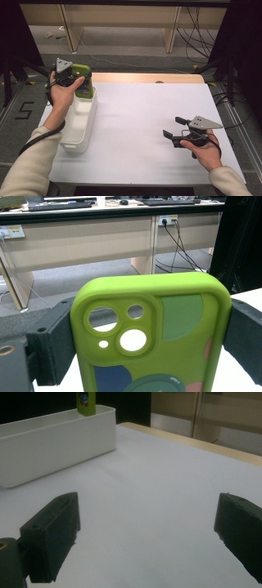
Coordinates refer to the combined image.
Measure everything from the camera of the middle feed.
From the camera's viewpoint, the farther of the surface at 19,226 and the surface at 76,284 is the surface at 76,284.
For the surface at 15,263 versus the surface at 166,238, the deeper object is the surface at 166,238.
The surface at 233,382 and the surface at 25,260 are 1.6 m apart.
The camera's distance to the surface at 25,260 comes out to 1.4 m.
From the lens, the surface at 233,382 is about 0.3 m away.
